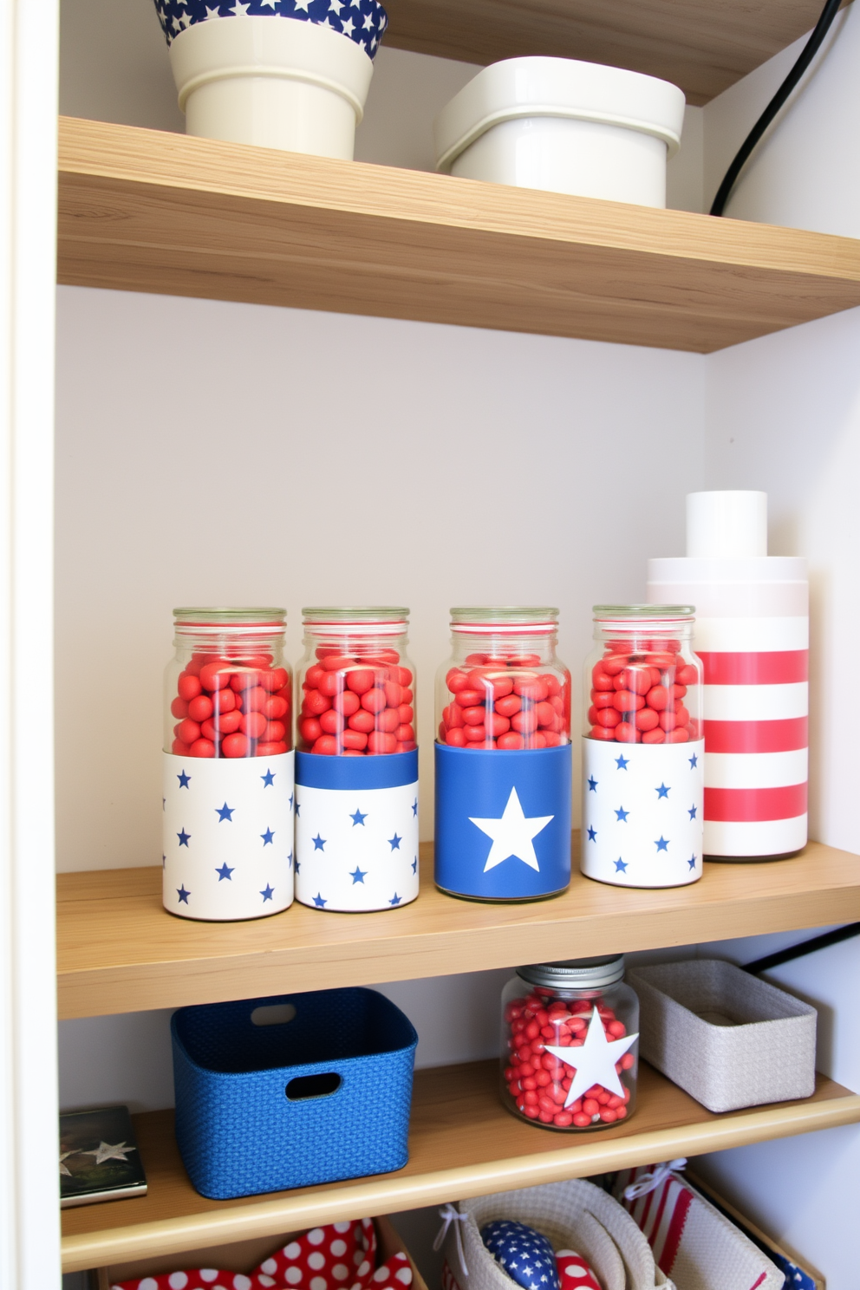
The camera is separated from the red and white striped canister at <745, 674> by 109.2 cm.
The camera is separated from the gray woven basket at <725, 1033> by 109.4 cm.
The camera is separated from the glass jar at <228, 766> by 95.8 cm.
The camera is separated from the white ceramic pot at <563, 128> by 99.4 cm.
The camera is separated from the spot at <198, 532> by 112.6 cm.
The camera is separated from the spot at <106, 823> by 111.4 cm.
